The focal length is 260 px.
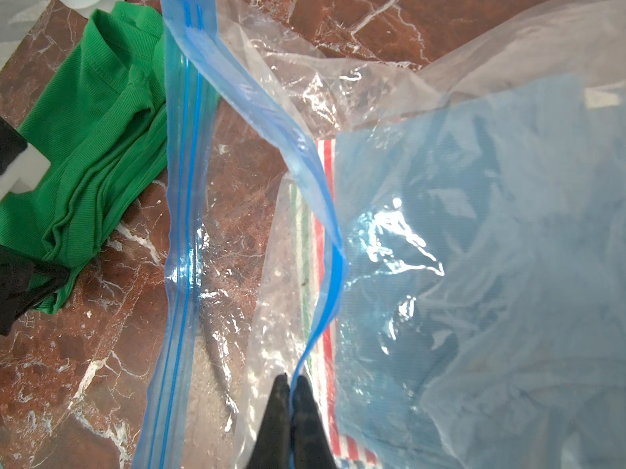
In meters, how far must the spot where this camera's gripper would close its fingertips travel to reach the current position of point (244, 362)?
0.125

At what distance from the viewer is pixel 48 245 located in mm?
226

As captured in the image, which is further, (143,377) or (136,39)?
(136,39)

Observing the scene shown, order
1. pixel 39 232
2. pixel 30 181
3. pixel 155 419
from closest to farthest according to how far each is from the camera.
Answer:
pixel 30 181 → pixel 155 419 → pixel 39 232

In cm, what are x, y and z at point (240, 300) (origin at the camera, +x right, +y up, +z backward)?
(-6.1, -5.1, -21.3)

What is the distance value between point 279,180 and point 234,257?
0.239ft

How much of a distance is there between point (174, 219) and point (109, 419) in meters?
0.170

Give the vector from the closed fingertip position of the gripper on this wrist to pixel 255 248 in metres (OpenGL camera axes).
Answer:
(-0.041, 0.040, -0.126)

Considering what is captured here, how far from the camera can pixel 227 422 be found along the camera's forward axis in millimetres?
196

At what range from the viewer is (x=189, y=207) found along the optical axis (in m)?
0.238

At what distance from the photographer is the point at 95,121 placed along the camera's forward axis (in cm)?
24.8

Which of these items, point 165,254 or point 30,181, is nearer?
point 30,181

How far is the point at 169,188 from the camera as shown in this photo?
0.244 m

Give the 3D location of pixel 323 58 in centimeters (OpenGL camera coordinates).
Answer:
(0.9, 15.1, -24.5)

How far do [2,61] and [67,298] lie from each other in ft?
1.186

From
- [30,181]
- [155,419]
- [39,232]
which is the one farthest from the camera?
[39,232]

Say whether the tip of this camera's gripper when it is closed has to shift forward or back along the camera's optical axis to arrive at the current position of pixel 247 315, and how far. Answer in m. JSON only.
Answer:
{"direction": "forward", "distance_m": 0.115}

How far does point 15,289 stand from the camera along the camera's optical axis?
15.9 centimetres

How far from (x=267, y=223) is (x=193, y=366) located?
126mm

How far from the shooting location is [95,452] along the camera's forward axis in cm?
20.7

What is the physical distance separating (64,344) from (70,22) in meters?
0.384

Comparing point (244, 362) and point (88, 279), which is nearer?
point (244, 362)

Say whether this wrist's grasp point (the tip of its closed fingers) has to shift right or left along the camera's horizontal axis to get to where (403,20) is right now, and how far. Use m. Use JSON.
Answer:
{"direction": "right", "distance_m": 0.087}

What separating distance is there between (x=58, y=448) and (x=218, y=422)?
15.8cm

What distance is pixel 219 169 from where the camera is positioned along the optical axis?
0.241m

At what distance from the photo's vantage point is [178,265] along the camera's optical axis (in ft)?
0.746

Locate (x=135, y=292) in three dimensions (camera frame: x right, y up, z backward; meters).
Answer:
(-0.165, -0.051, -0.230)
